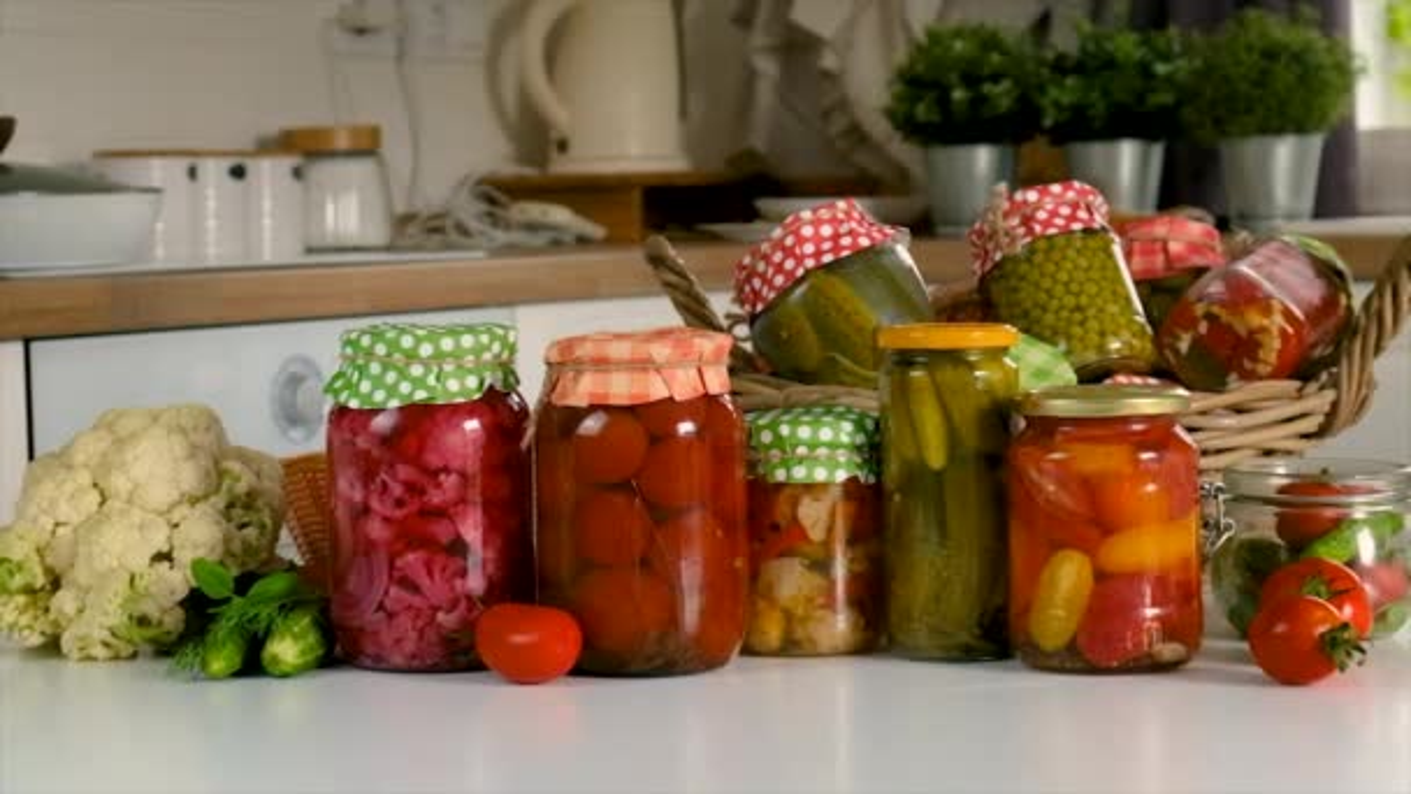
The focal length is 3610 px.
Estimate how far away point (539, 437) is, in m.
1.83
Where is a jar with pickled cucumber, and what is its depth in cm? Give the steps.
Location: (945, 488)
Edges: (945, 323), (945, 658)
Size in pixels = 658 - 323 = 335 px
Real size ~ 17.2 cm
Depth = focal length * real size / size in pixels = 3610 * 17.2 / 335 = 185.3 cm
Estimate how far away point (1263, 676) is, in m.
1.82
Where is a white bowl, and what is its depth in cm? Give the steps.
Location: (869, 203)
Edges: (755, 205), (924, 207)
Size in pixels = sqrt((924 - 755)**2 + (207 - 205)**2) = 169 px
Real size ~ 20.2 cm
Depth = focal length * real size / size in pixels = 3610 * 20.2 / 169 = 431.5 cm
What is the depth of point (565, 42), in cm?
432.5
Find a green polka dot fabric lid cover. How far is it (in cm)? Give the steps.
Location: (421, 365)
Edges: (335, 372), (514, 356)
Size in pixels = sqrt((514 - 335)**2 + (372 - 356)**2) = 180 px
Real size ~ 9.1 cm
Depth = focal length * real size / size in pixels = 3610 * 9.1 / 180 = 182.5 cm
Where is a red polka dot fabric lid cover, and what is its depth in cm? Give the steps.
Location: (806, 249)
Edges: (736, 286), (871, 217)
Size in pixels = sqrt((871 - 736)**2 + (286 - 217)**2) = 152 px
Real size ~ 8.9 cm
Depth = focal length * real size / size in pixels = 3610 * 8.9 / 152 = 211.4 cm
